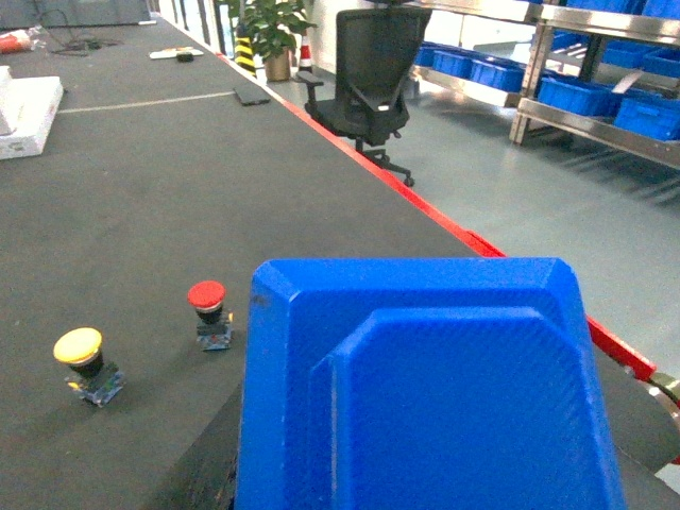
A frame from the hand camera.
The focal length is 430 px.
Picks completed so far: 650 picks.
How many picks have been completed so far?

650 picks

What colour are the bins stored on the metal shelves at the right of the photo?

The bins on the metal shelves are blue.

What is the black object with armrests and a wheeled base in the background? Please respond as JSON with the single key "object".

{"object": "office chair"}

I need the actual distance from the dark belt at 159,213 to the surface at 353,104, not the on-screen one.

~67.2 inches

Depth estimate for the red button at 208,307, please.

~18.0 inches

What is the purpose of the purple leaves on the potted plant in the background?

The leaves of the potted plant are green rather than purple.

